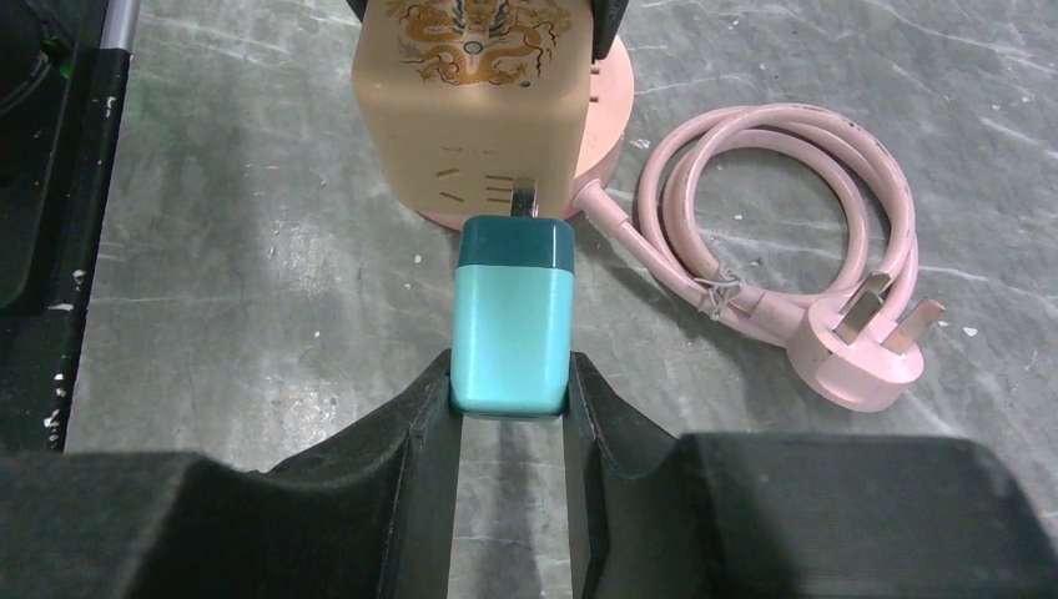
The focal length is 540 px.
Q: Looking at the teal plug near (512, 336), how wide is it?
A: I'd put it at 0.026 m.
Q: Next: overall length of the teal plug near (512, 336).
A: Around 0.045 m, longest side.
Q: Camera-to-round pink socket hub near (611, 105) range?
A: Its depth is about 0.199 m.
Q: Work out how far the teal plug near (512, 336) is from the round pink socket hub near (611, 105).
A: It's about 0.119 m.
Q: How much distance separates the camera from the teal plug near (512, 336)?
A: 0.117 m, roughly.
